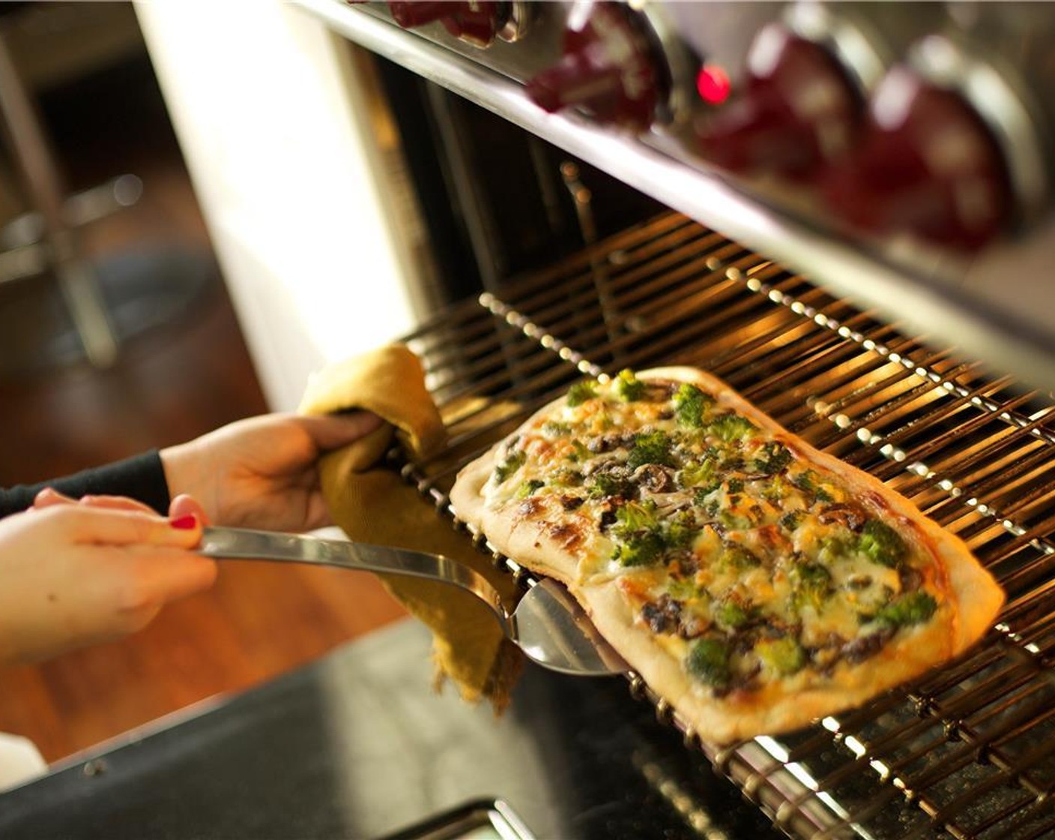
i need the depth for the rectangular pizza
1) 1.30 metres
2) 2.45 metres
3) 8.74 metres
4) 4.63 metres
1)
Less than 0.63 metres between the lens and the pizza crust?
1) No
2) Yes
1)
Distance of the rectangular pizza near (x=725, y=553) relative to the broccoli floret near (x=907, y=610)?
1) 0.06 metres
2) 0.12 metres
2)
Report the depth value at the broccoli floret near (x=907, y=610).
1) 1.24 metres
2) 0.59 metres
1)
Out of the surface at (x=946, y=154) and the surface at (x=359, y=385), which one is the farther away?
1) the surface at (x=359, y=385)
2) the surface at (x=946, y=154)
1)
The yellow kitchen towel or the surface at (x=948, y=600): which one is farther away from the camera?
1) the yellow kitchen towel
2) the surface at (x=948, y=600)
1)
how far apart the metal spatula near (x=524, y=625) and the pizza crust near (x=788, y=692)
1) 0.29 metres
2) 0.19 metres
2)
